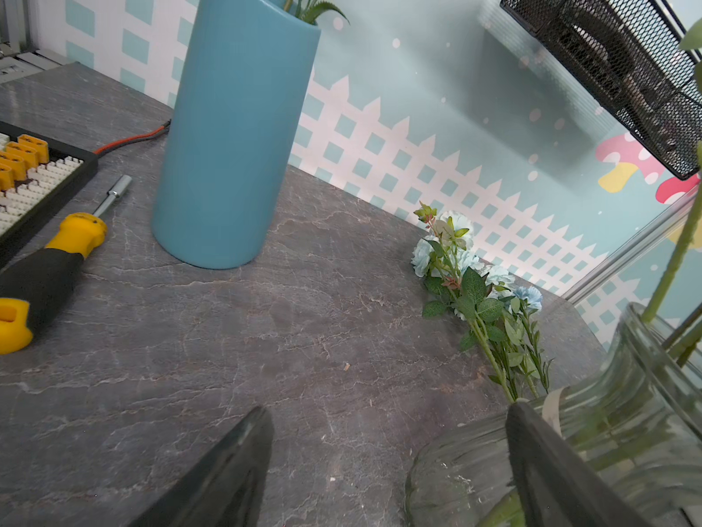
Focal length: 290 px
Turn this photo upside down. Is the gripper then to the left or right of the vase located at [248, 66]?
Left
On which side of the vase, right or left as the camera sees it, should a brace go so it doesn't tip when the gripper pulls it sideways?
Right
